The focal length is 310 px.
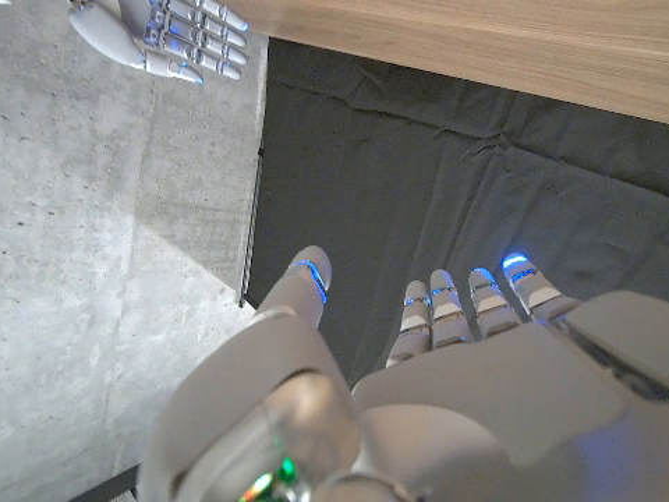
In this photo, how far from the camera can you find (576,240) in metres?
0.534

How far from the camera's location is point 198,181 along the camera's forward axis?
102.5 cm

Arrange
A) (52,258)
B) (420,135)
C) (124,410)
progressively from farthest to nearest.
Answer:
1. (124,410)
2. (52,258)
3. (420,135)

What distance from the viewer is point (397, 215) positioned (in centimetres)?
77.3

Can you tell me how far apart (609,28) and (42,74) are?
96.3 cm

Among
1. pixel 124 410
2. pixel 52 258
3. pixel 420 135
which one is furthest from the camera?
pixel 124 410

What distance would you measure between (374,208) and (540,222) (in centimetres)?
39.1

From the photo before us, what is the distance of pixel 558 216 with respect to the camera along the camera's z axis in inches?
21.61

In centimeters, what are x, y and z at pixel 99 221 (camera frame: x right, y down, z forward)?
(-59.7, -6.8, 87.2)

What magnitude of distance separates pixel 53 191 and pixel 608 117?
114.0 centimetres

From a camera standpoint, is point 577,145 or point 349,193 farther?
point 349,193

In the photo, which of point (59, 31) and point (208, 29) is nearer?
point (208, 29)

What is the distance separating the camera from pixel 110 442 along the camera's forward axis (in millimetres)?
1155

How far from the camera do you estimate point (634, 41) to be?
28.3 centimetres

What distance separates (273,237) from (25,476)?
952 mm

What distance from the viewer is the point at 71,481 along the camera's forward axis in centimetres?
109.9

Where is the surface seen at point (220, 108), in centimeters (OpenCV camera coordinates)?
(-33.4, -39.2, 99.2)

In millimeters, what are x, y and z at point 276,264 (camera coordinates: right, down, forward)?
(-199, 46, 1129)

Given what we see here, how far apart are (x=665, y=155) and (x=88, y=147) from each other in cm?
116.7

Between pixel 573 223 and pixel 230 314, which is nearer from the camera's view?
pixel 573 223

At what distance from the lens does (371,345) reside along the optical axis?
0.868m

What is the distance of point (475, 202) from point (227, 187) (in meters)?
0.810

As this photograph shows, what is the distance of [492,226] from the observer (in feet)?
2.052
